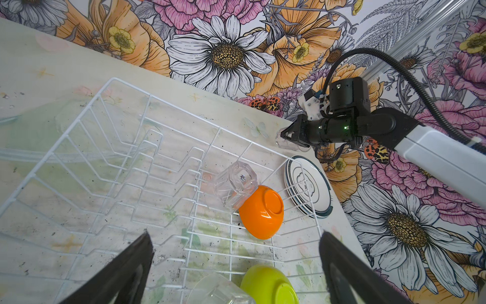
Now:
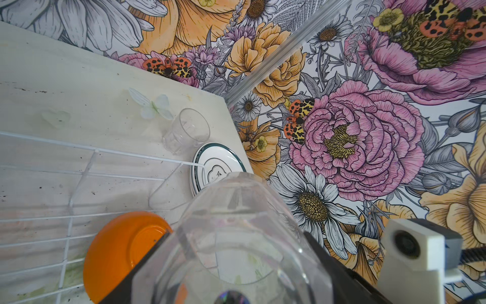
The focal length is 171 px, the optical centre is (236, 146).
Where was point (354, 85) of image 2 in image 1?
[444, 105]
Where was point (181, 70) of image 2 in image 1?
[272, 105]
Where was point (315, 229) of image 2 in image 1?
[412, 255]
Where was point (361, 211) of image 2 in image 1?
[475, 238]
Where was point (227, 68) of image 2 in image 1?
hidden
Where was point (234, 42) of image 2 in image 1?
[314, 81]
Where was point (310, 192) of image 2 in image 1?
[402, 214]
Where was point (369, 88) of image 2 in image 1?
[464, 106]
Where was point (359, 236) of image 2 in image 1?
[477, 269]
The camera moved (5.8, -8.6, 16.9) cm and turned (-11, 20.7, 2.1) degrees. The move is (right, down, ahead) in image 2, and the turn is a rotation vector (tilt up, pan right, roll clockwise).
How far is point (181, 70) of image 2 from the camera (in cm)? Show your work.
Match in image 1: (272, 105)
Lens distortion: small, but non-square pixels can throw off triangulation
Depth by eye ≈ 55.5 cm
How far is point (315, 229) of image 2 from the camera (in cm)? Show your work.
Match in image 1: (412, 255)
Lens distortion: small, but non-square pixels can throw off triangulation
Depth by eye ≈ 59.8 cm
